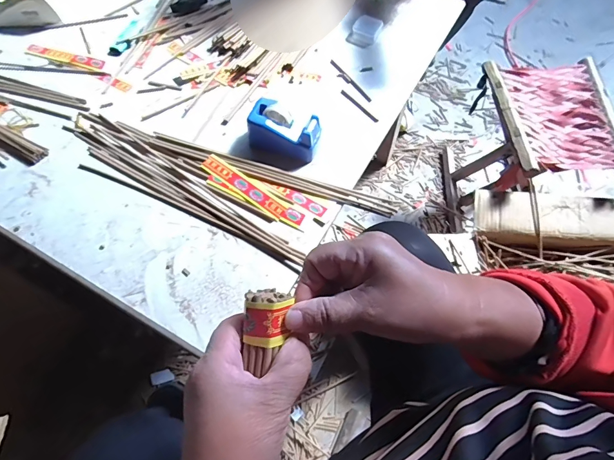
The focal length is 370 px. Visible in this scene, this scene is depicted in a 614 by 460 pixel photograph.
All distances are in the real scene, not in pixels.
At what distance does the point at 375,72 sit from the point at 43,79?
540 mm

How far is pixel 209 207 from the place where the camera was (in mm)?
486

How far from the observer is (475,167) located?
0.985 metres

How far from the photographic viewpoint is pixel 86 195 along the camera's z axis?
1.621 feet

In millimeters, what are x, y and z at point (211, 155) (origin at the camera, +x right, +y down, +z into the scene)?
(-135, -105, 519)

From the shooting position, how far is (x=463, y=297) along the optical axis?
23.2cm

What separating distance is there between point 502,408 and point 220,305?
11.84 inches

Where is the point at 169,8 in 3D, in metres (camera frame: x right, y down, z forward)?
(-0.250, -0.405, 0.675)

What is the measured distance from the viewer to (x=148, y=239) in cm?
46.9

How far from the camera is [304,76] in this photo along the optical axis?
24.08 inches

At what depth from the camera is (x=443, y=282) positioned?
0.231 metres

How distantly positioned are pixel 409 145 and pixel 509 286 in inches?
35.32

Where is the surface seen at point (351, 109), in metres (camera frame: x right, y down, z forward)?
(0.070, -0.190, 0.582)

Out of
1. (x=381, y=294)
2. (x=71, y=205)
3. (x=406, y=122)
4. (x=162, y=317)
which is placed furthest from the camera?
(x=406, y=122)

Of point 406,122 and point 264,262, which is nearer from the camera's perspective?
point 264,262

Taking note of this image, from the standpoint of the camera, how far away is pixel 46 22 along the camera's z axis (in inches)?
25.46

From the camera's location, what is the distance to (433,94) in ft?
3.934

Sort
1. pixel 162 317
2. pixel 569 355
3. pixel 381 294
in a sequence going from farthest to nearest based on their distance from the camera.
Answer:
pixel 162 317 → pixel 569 355 → pixel 381 294

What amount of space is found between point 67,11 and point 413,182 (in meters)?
0.862

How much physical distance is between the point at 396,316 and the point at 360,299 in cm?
2.3

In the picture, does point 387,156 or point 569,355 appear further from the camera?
point 387,156

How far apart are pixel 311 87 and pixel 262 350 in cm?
48.8
